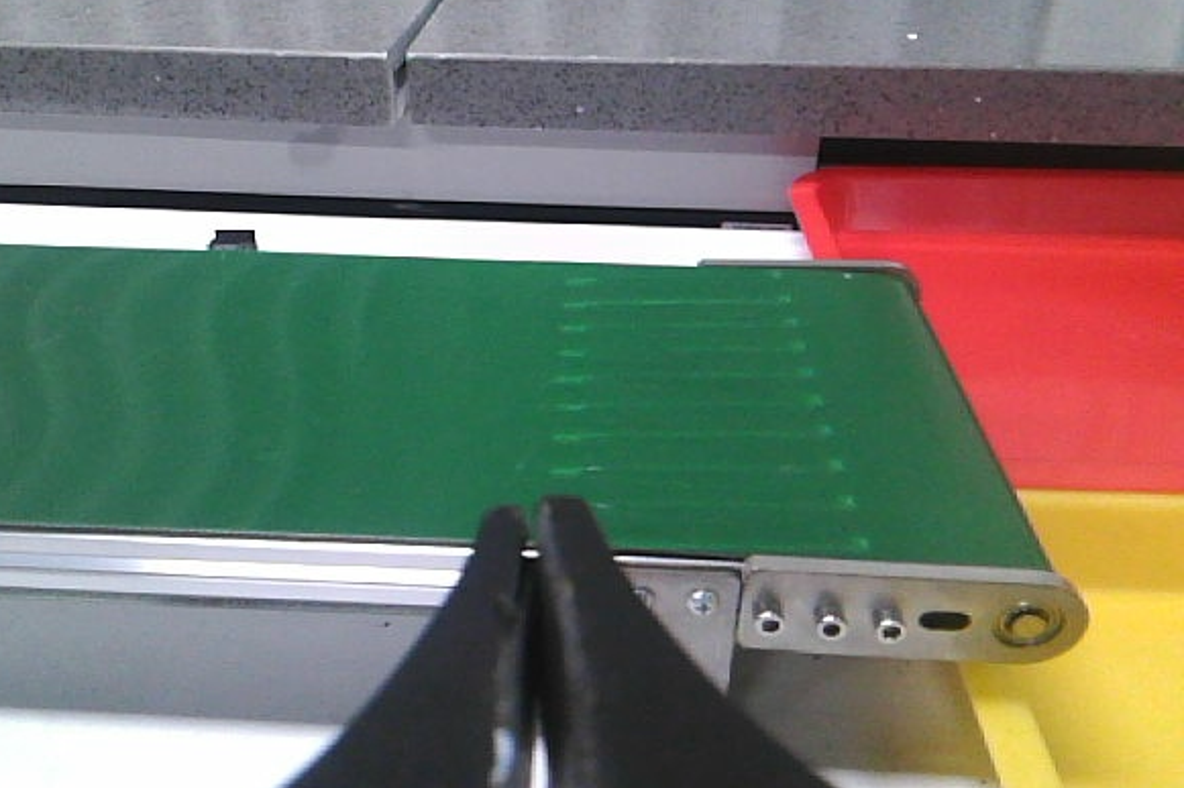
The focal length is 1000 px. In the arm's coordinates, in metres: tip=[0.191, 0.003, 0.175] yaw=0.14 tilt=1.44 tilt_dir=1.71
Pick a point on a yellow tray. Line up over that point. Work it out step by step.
Yellow tray: pixel (1083, 727)
Where the gripper would land: below the image
Gap right in the image ≈ 0.154 m
Gap up in the image ≈ 0.108 m
Image right, in the arm's axes = (cos(yaw), sin(yaw)) = (cos(0.14), sin(0.14)) = (0.990, 0.140)
Image up, in the arm's axes = (-sin(yaw), cos(yaw)) = (-0.140, 0.990)
Move = gap right × image right + gap up × image up = 0.154 × (0.990, 0.140) + 0.108 × (-0.140, 0.990) = (0.137, 0.128) m
Goal = tip + move = (0.191, 0.003) + (0.137, 0.128) = (0.328, 0.131) m
Distance to move = √(0.137² + 0.128²) = 0.187 m
Lined up before the move (within 0.02 m)? 0.187 ≥ 0.02, so no
